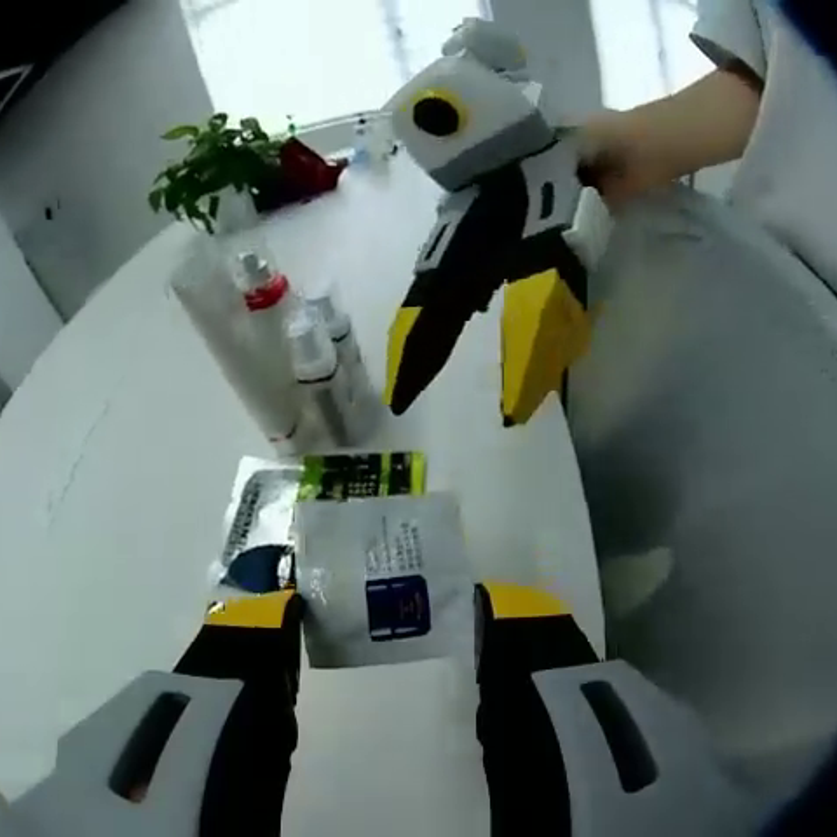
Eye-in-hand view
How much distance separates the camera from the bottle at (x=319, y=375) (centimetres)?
Approximately 24.5 centimetres

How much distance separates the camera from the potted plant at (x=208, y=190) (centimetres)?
Approximately 74.1 centimetres

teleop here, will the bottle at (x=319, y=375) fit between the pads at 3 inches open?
Yes

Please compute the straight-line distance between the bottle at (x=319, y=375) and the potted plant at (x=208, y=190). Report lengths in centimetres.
Approximately 83.1 centimetres

